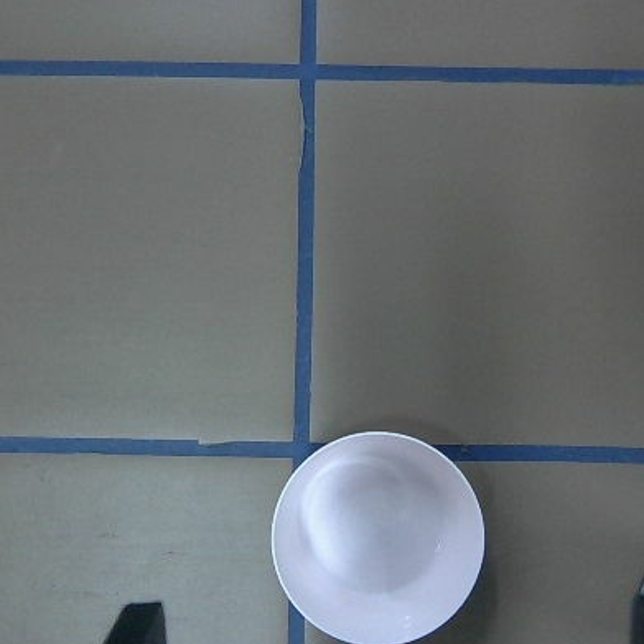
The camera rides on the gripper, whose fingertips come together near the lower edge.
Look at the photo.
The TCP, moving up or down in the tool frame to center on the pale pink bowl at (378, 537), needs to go 10 centimetres down.
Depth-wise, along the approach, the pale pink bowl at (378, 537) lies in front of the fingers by 30 centimetres.
